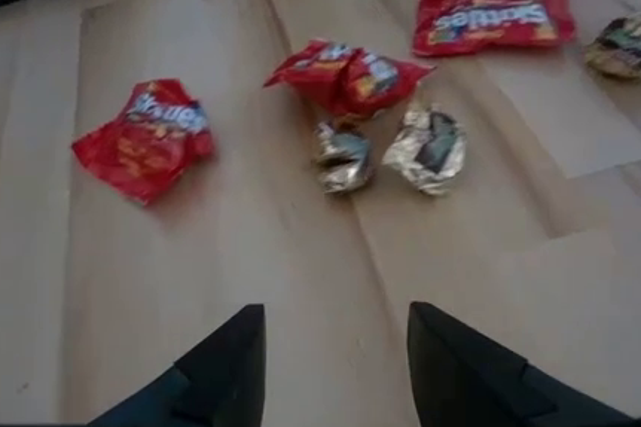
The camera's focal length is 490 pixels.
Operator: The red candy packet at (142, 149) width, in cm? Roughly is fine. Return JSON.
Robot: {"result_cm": 6}
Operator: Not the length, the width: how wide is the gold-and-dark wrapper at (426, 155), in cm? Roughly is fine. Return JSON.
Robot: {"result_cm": 3}
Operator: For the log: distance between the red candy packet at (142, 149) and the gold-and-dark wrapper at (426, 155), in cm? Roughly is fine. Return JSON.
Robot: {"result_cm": 14}
